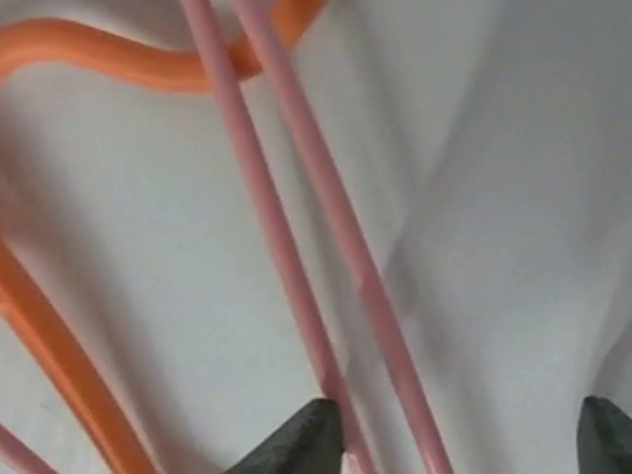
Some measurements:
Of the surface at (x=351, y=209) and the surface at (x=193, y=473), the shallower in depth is the surface at (x=351, y=209).
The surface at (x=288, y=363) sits 15.7 cm from the camera.
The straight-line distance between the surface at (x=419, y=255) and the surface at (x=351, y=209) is 1.4 cm.
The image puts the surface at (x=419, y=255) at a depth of 14.5 cm.
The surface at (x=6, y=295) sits 15.5 cm from the camera.
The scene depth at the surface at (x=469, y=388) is 14.8 cm.
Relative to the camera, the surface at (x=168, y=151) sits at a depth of 15.4 cm.
